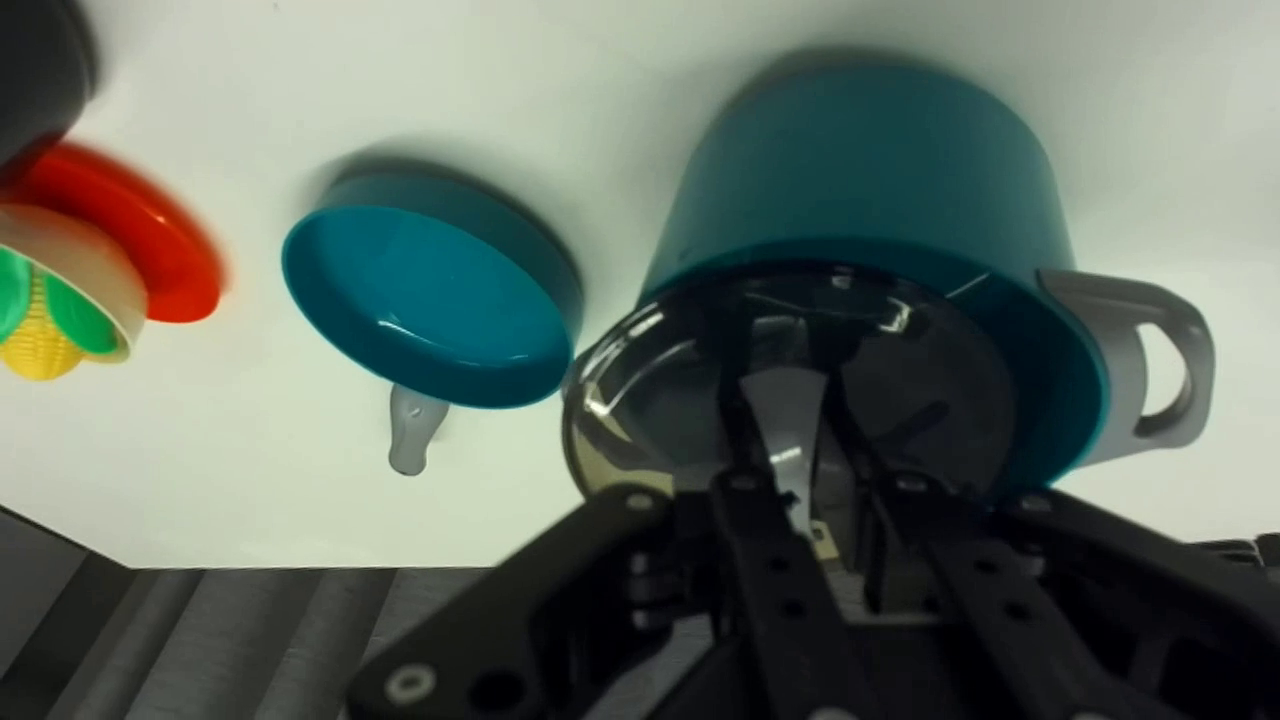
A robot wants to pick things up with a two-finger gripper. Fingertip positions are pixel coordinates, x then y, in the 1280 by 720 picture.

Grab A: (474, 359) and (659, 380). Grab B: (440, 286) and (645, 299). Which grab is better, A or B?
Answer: B

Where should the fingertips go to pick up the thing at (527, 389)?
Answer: [[445, 282], [637, 304]]

